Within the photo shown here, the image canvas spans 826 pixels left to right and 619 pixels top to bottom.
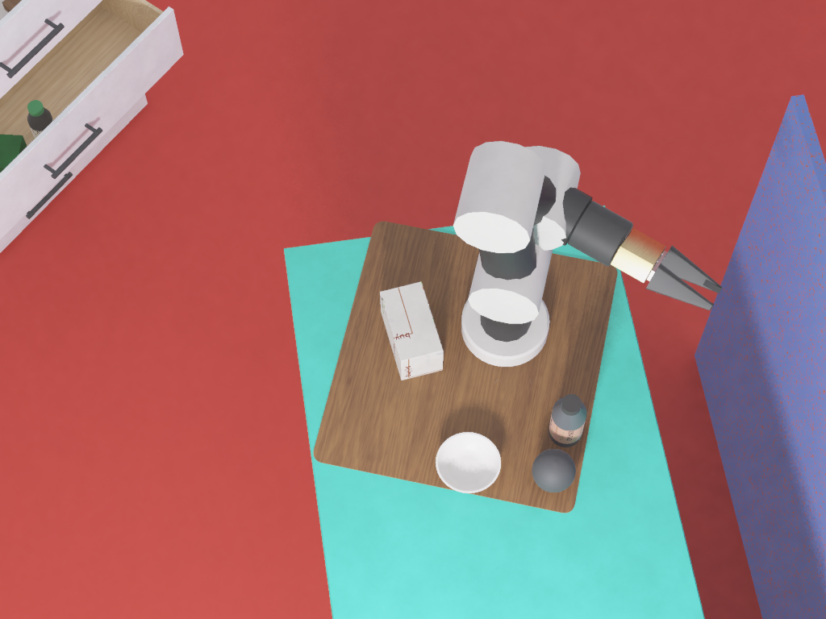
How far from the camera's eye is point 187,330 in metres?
3.32

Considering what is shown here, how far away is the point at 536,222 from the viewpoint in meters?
2.25

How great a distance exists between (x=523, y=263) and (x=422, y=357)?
0.26 meters

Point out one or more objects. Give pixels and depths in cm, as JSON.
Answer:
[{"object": "bottle", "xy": [567, 421], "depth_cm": 235.6}, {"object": "box", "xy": [411, 330], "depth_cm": 244.3}]

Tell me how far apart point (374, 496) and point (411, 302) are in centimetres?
31.1

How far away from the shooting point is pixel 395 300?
2467 millimetres

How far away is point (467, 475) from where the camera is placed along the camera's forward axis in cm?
240.8

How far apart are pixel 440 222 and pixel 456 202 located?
6.1 centimetres

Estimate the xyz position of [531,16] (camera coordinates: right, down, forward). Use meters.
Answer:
(0.281, -0.693, 3.687)

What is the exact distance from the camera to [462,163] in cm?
350.3

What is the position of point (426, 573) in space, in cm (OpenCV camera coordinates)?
(2.0, 39.7, 234.4)

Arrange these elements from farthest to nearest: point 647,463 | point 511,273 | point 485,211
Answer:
1. point 647,463
2. point 511,273
3. point 485,211

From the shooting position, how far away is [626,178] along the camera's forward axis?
3484mm

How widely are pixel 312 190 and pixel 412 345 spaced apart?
3.645 feet

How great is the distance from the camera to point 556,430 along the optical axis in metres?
2.39

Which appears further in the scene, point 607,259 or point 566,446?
point 566,446

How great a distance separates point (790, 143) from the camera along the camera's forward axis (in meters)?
2.47

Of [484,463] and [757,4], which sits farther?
[757,4]
